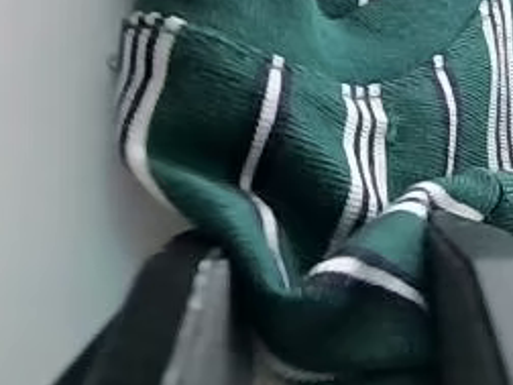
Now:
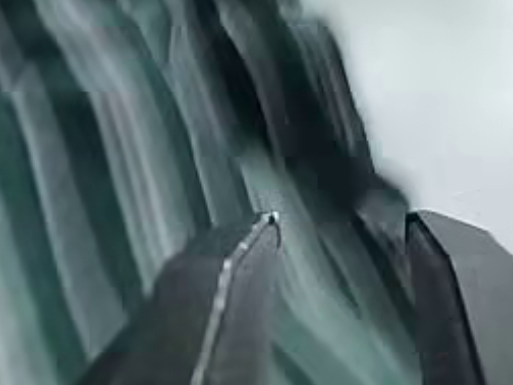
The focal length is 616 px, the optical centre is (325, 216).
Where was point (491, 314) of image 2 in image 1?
on the gripper
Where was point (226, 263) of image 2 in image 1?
on the gripper
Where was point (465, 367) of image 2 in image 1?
on the gripper
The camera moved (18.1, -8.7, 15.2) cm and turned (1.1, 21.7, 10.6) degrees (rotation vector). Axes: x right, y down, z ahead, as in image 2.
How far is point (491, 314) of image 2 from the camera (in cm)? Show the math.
In image 1: it moves with the camera, so can't triangulate
Depth by eye: about 6.7 cm
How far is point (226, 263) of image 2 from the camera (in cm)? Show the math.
In image 1: it moves with the camera, so can't triangulate
Depth by eye: about 7.6 cm
